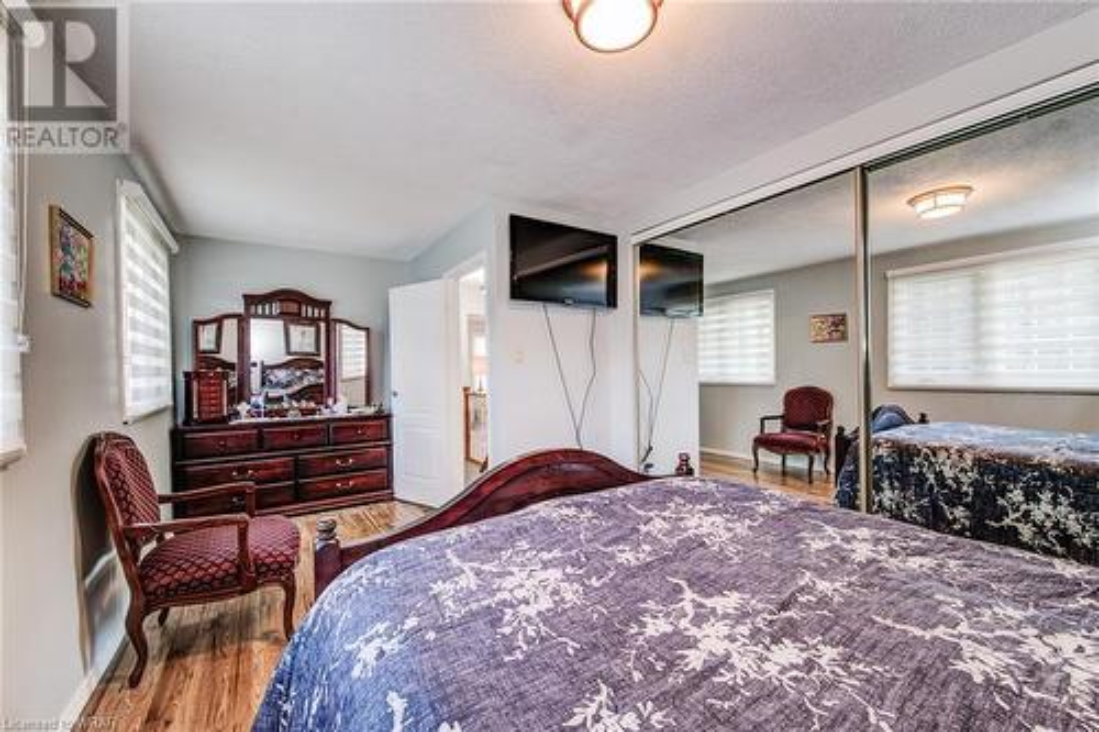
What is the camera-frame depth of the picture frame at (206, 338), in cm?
372.9
